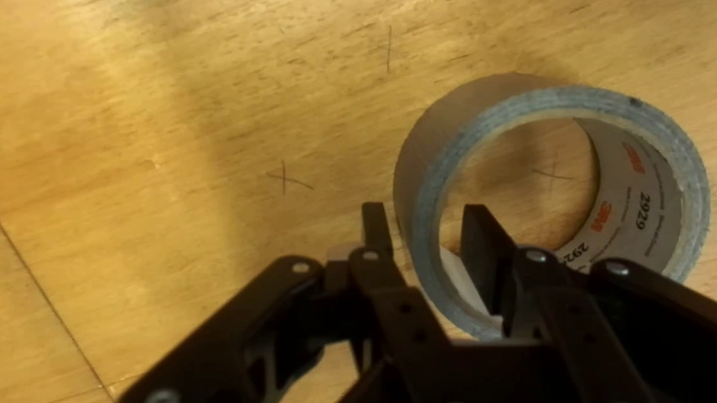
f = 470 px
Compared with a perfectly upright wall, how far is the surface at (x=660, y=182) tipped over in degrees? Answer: 0
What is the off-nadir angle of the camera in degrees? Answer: 20
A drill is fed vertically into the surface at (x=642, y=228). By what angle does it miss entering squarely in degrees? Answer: 85
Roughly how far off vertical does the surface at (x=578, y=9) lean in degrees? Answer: 90
